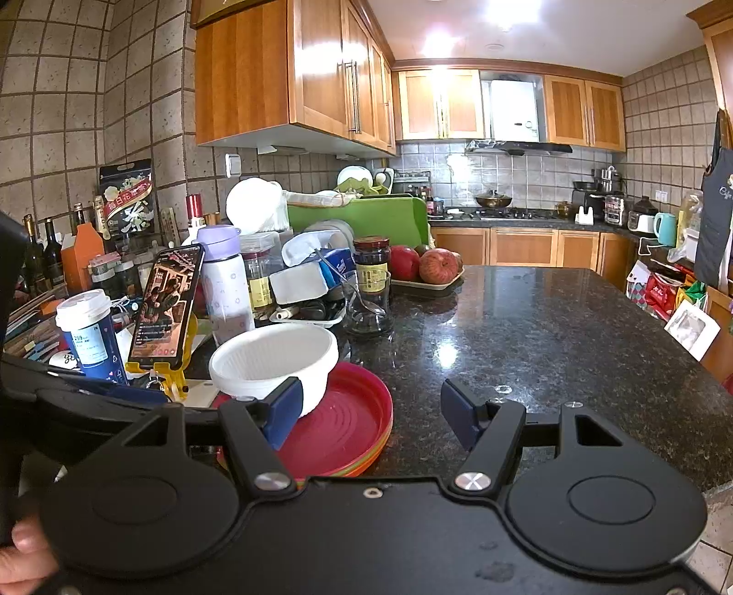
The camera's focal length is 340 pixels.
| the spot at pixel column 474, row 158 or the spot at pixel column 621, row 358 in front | the spot at pixel column 621, row 358 |
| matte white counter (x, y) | matte white counter not found |
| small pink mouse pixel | not in view |
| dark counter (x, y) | column 550, row 348 |
